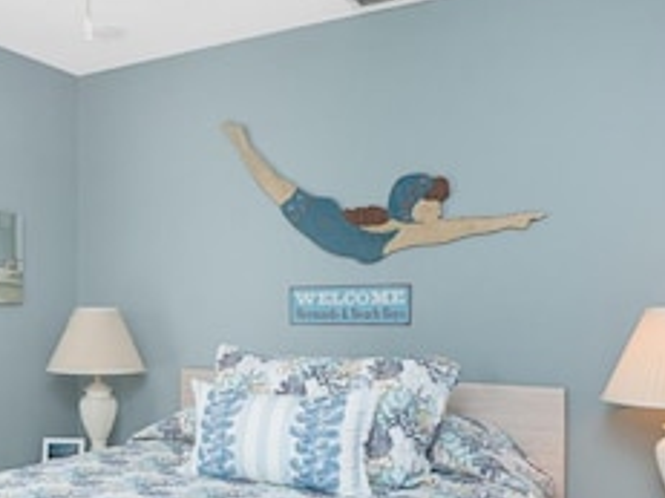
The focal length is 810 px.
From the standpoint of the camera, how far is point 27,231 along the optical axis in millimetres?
3768

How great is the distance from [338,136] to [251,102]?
47 cm

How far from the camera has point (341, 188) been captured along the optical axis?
138 inches

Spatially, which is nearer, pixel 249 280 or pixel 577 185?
pixel 577 185

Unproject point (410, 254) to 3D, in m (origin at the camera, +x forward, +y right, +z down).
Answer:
(3.34, 0.29, 0.04)

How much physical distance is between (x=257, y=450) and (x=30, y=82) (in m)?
2.33

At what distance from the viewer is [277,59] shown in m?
3.66

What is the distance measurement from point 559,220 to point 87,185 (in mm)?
2332

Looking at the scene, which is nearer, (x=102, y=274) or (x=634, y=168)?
(x=634, y=168)

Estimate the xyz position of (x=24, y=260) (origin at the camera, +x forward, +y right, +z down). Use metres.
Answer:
(3.74, -1.50, 0.06)

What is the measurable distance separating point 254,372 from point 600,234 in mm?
1327

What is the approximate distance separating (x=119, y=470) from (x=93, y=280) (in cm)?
160

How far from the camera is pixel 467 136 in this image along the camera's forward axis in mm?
3277

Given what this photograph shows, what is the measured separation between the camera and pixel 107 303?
401 centimetres

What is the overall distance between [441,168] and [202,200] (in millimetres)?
1154

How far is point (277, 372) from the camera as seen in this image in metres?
2.89

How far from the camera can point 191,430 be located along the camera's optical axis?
3081 millimetres

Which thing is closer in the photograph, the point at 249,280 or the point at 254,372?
the point at 254,372

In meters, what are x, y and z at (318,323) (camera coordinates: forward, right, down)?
(3.48, -0.08, 0.33)

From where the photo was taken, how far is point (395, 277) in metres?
3.35

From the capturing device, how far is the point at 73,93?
4.13 meters
